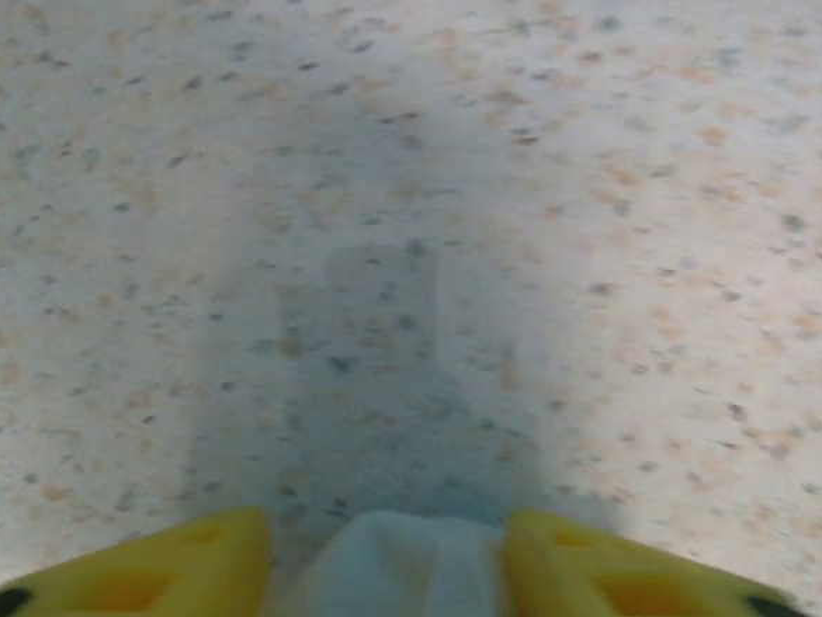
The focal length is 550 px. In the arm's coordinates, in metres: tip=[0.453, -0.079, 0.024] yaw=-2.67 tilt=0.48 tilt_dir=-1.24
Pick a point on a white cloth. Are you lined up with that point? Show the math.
White cloth: at (402, 598)
Where the gripper would land: (383, 537)
Error right in the image ≈ 0.002 m
Error up in the image ≈ -0.007 m
Image right, in the arm's axes = (cos(yaw), sin(yaw)) = (cos(-2.67), sin(-2.67)) = (-0.891, -0.454)
Image up, in the arm's axes = (-sin(yaw), cos(yaw)) = (0.454, -0.891)
Move = error right × image right + error up × image up = 0.002 × (-0.891, -0.454) + (-0.007) × (0.454, -0.891) = (-0.005, 0.005) m
Goal = tip + move = (0.453, -0.079) + (-0.005, 0.005) = (0.448, -0.074) m
Distance to move = √((-0.005)² + 0.005²) = 0.007 m
Lined up (within 0.02 m)? 0.007 < 0.02, so yes
